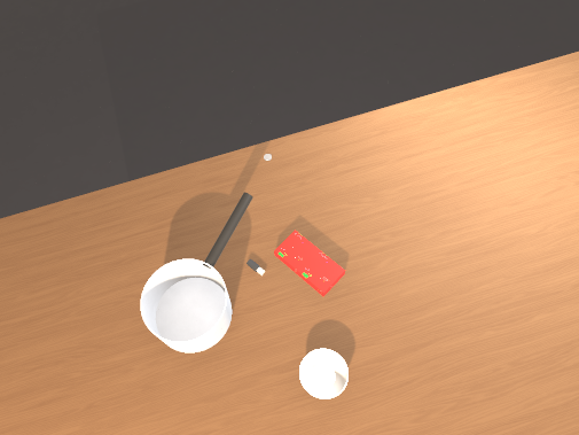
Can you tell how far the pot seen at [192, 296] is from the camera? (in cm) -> 101.7
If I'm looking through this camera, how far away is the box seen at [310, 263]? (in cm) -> 102.7
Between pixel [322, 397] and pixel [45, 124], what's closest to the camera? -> pixel [322, 397]
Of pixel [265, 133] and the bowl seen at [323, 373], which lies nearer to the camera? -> bowl seen at [323, 373]
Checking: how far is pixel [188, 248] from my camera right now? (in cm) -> 107.4
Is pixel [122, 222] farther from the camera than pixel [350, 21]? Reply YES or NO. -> NO
